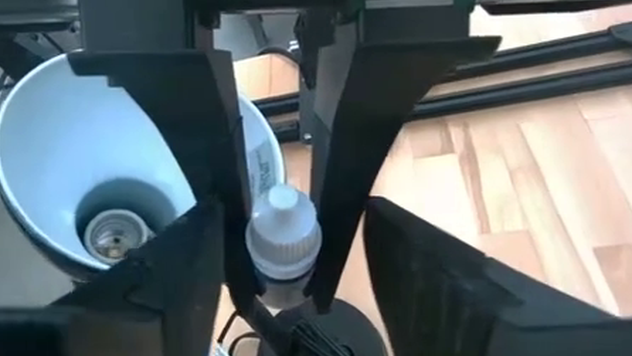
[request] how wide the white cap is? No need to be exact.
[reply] 2 cm.
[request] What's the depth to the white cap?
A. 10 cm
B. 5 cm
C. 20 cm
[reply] A
